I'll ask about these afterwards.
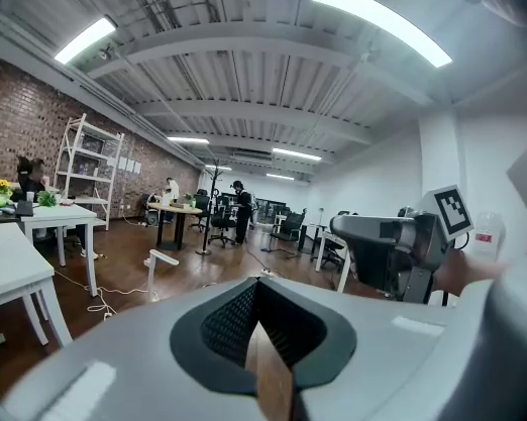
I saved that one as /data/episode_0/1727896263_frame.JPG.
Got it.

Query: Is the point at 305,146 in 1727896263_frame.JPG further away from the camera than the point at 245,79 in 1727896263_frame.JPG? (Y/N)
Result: Y
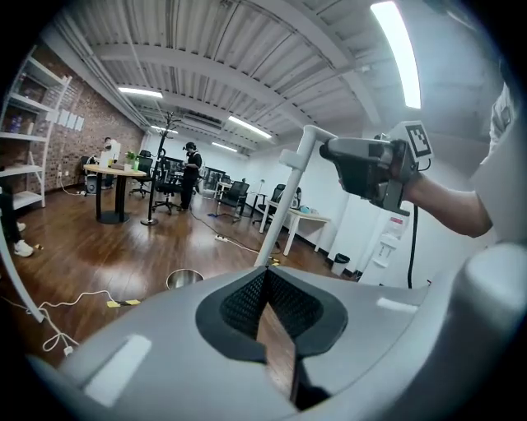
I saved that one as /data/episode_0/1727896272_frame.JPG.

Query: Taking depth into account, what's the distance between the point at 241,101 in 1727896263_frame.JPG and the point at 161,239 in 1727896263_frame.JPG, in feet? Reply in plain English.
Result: The estimated distance from the point at 161,239 in 1727896263_frame.JPG to the point at 241,101 in 1727896263_frame.JPG is 10.1 ft.
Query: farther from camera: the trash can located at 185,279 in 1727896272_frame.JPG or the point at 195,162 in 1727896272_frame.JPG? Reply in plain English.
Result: Out of the trash can located at 185,279 in 1727896272_frame.JPG and the point at 195,162 in 1727896272_frame.JPG, the one further from the camera is the point at 195,162 in 1727896272_frame.JPG.
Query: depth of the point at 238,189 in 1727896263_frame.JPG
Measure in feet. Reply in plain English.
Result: The range from the camera to the point at 238,189 in 1727896263_frame.JPG is 11.5 ft.
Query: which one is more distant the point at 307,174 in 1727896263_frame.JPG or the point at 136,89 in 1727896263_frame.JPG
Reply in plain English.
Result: Between the point at 307,174 in 1727896263_frame.JPG and the point at 136,89 in 1727896263_frame.JPG, the more distant from the lens is the point at 307,174 in 1727896263_frame.JPG.
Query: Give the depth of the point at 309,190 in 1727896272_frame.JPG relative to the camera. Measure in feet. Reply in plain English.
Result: Measured from the camera, the point at 309,190 in 1727896272_frame.JPG is 9.6 ft away.
